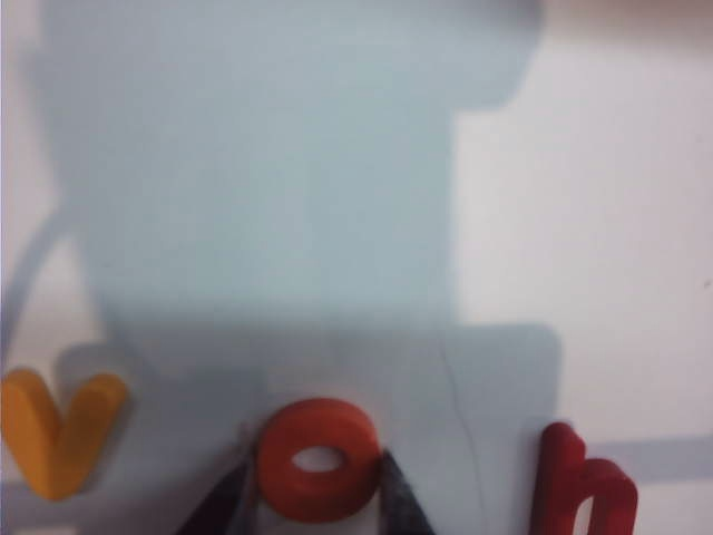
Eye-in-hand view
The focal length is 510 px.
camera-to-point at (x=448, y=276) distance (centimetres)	9.4
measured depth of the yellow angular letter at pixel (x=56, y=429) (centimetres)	9.2
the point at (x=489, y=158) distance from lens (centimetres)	9.0
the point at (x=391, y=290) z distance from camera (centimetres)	9.4
